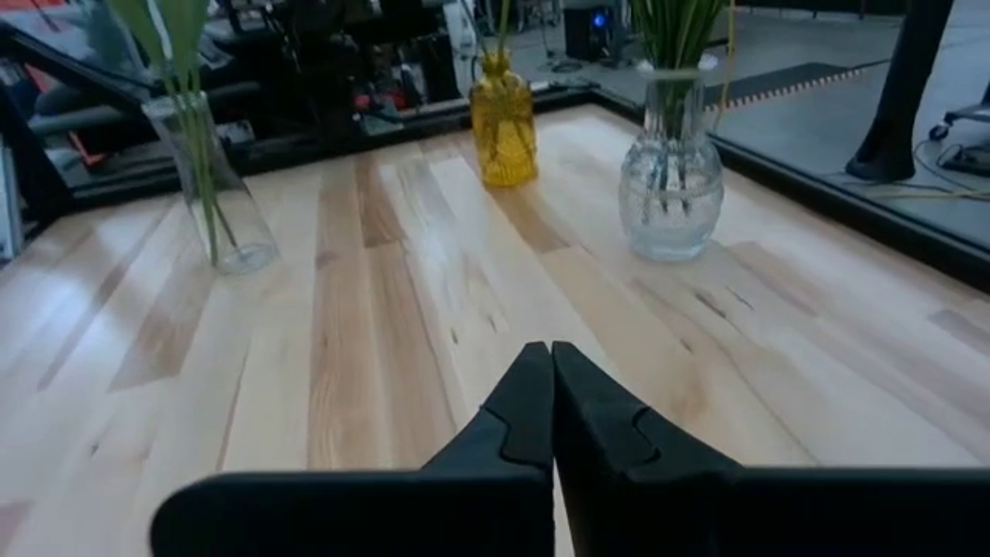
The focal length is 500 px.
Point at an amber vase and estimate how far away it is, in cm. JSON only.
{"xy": [500, 92], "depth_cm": 49.6}
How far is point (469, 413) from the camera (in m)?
0.268
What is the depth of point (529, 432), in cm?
6.6
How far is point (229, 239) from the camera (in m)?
0.435
